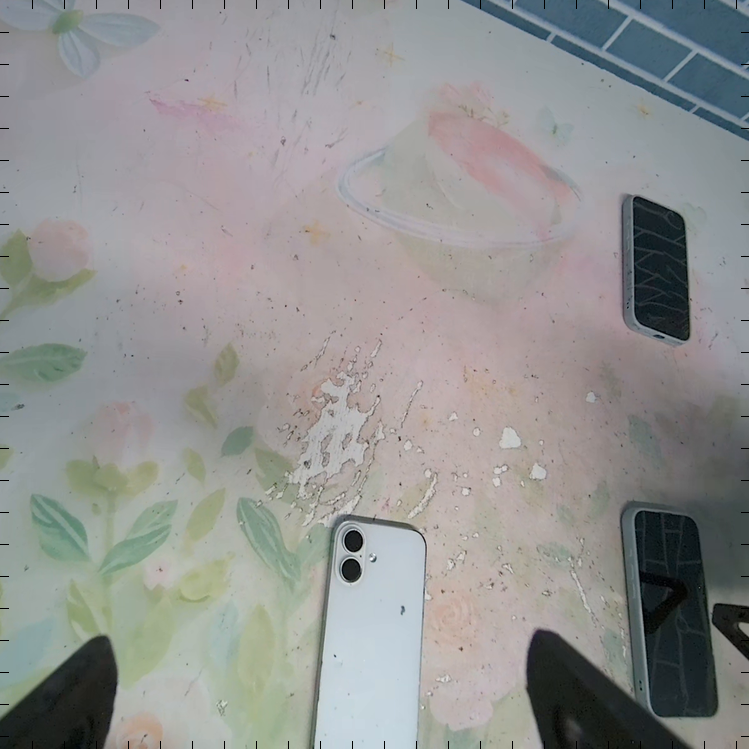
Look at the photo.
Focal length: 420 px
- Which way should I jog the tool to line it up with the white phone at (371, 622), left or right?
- right
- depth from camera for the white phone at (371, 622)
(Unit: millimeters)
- 289 millimetres
